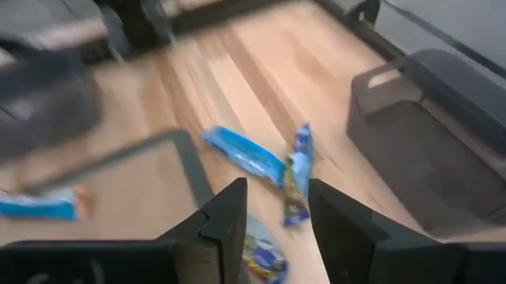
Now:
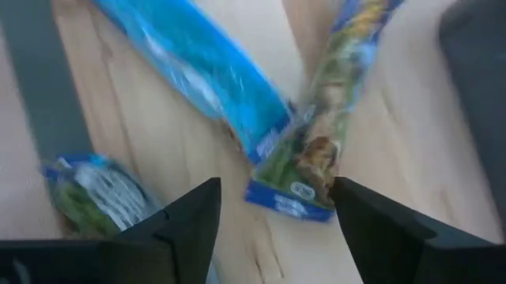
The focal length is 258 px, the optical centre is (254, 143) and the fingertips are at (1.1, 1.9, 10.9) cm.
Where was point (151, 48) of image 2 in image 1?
[237, 156]
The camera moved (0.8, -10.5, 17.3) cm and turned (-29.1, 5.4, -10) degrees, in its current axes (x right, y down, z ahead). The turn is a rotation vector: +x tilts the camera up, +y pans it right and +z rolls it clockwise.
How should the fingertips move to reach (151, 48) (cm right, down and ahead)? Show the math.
In image 1: (237, 156)
Lens distortion: small
Corrected for the turn = (237, 156) rotated by (29.1, -5.4, 10) degrees = (219, 10)
Parallax in x = 219 - 151 = 68 px
Pixels from centre = 219 - 254 = -35 px
Depth = (focal length × move right - pixels from centre × move ahead) / parallax = (258 × 0.8 - (-35) × 17.3) / 68 = (206.4 - (-605.5)) / 68 = 811.9 / 68 = 11.9 cm
Right of the camera = (x - centre x) × depth / focal length = (151 - 254) × 11.9 / 258 = -4.8 cm
Down from the camera = (y - centre y) × depth / focal length = (48 - 143) × 11.9 / 258 = -4.4 cm
From the fingertips = (right, down, depth) - fingertips = (-4.8, -4.4, 11.9) - (1.1, 1.9, 10.9) = (-5.9, -6.3, 1.0) cm
If I closed now, would that point be between the fingertips? no
